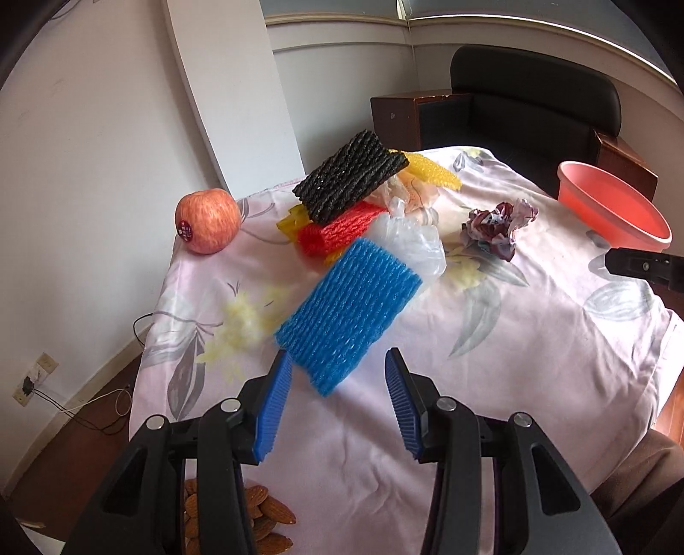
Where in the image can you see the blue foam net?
(349, 303)

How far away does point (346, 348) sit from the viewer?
0.147 metres

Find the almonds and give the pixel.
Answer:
(252, 519)

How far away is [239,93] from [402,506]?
0.889m

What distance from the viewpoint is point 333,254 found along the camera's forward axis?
22.4cm

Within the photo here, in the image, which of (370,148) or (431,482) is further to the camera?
(370,148)

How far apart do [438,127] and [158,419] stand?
99.7 cm

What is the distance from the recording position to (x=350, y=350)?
0.146m

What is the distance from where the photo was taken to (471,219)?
0.716 feet

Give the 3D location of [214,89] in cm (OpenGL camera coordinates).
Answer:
(-35.3, 56.4, -51.3)

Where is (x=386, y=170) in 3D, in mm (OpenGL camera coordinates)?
(36, 95, -192)

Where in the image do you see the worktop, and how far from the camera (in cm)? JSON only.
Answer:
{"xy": [535, 342], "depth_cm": 14.7}

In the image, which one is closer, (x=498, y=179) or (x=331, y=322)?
(x=331, y=322)

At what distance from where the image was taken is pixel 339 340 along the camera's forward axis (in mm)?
151

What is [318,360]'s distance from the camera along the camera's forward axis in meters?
0.152

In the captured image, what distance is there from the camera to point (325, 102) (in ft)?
3.181

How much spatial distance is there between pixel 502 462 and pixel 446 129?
3.356 feet

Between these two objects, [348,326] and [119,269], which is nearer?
[348,326]

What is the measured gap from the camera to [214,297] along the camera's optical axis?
236 mm
